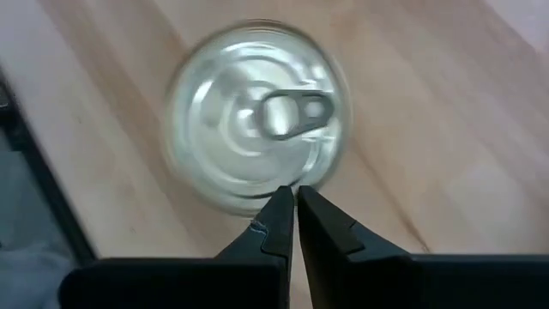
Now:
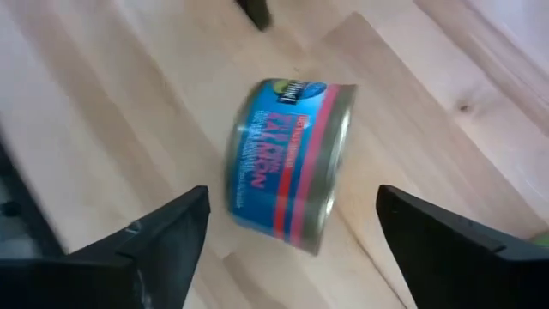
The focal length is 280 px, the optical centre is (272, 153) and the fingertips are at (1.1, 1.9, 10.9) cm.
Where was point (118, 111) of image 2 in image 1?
[122, 67]
